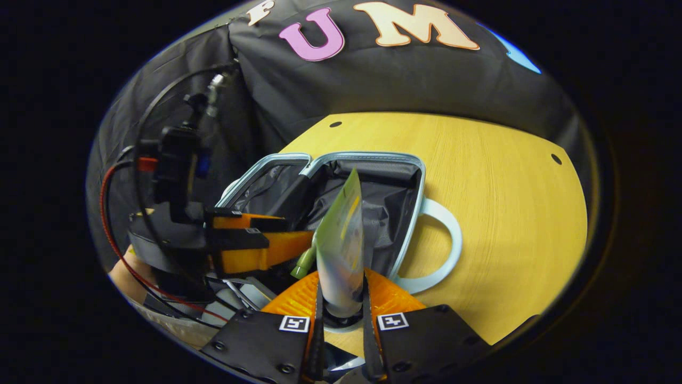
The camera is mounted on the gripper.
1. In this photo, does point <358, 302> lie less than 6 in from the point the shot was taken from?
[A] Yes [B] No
A
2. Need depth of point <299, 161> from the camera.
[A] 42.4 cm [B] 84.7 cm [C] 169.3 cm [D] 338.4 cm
A
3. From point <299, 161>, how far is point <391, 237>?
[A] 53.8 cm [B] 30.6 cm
B
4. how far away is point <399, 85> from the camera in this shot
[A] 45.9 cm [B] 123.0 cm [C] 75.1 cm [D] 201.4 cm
A
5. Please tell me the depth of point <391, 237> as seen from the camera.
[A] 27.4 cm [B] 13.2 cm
A
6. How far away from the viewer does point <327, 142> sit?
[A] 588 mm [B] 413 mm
A
